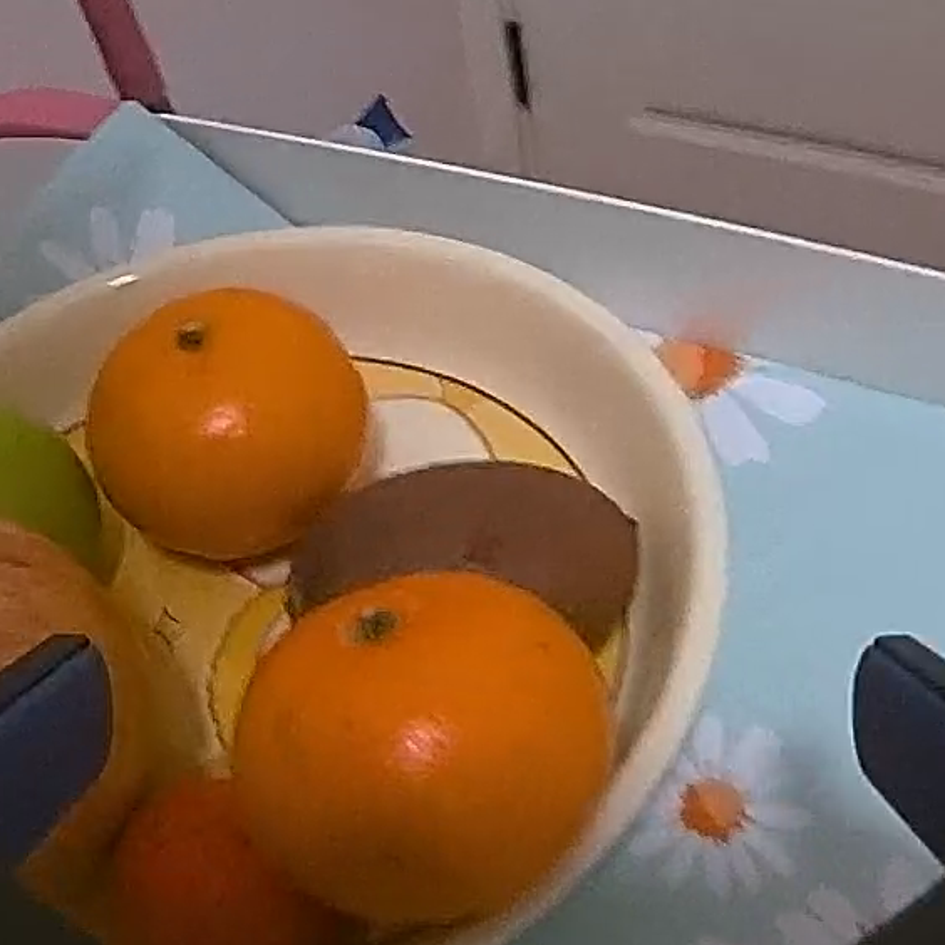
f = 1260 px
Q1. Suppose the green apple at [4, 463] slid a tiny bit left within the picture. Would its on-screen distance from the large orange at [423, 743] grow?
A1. Yes

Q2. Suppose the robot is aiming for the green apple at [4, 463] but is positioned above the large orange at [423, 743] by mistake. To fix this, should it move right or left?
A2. Left

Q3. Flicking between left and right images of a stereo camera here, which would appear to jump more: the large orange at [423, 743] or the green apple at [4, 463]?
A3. The large orange

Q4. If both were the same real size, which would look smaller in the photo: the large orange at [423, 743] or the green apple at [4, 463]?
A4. The green apple

